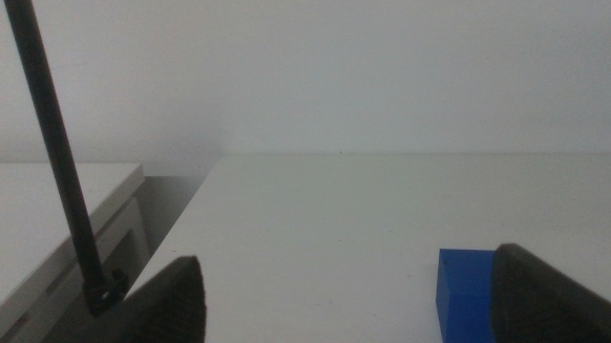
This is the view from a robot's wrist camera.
L/R offset from the jaws to the thin black rod at (58, 154) - Left by 257 millimetres
remaining end effector advance to the thin black rod at (58, 154) - 314 millimetres
